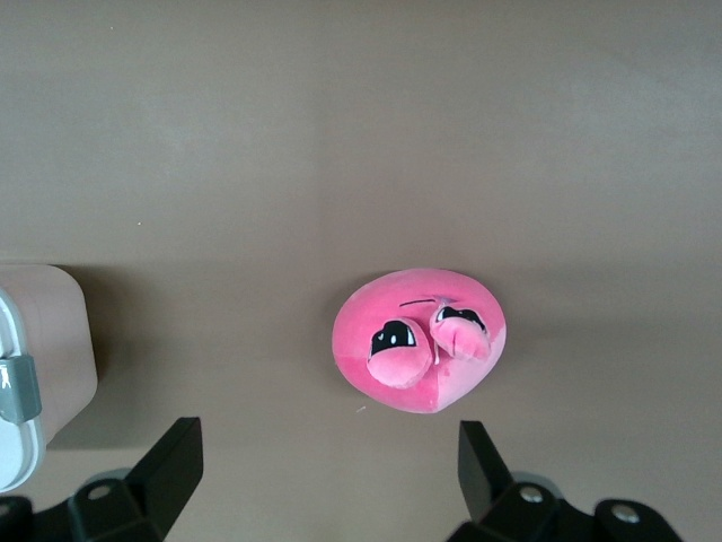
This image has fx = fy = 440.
Prompt: Robot, is the grey clip under 200 millimeters from your finger tips?
Response: No.

Prompt: Teleop check — nudging the hand 100 millimeters forward, would it still be short of the toy at (420, 333)?
Response: Yes.

Prompt: Please report the left/right offset of the toy at (420, 333) from the gripper. In mm, please. Count right as positive.
Response: 61

